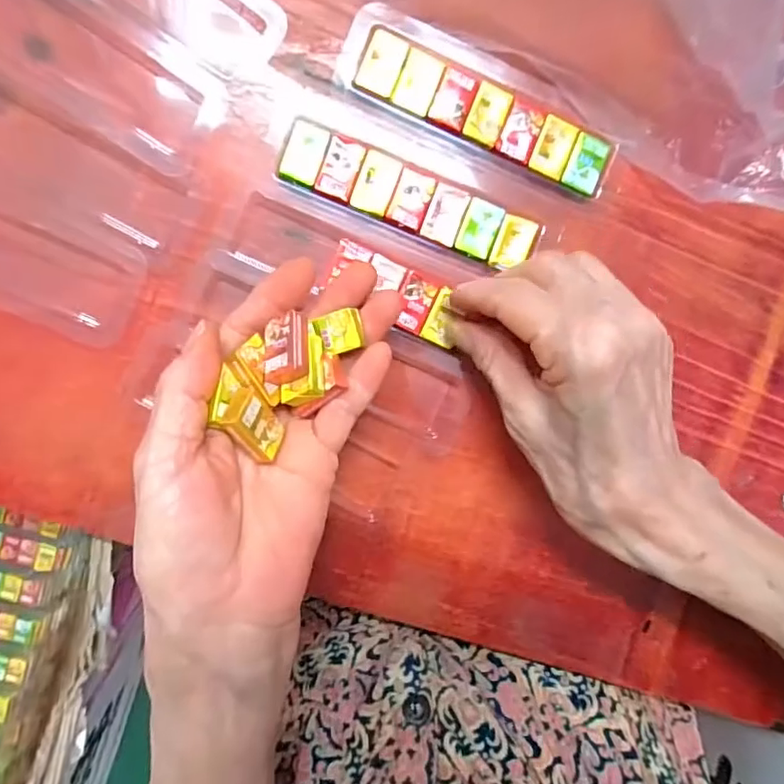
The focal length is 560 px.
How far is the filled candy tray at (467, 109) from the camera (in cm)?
25.7
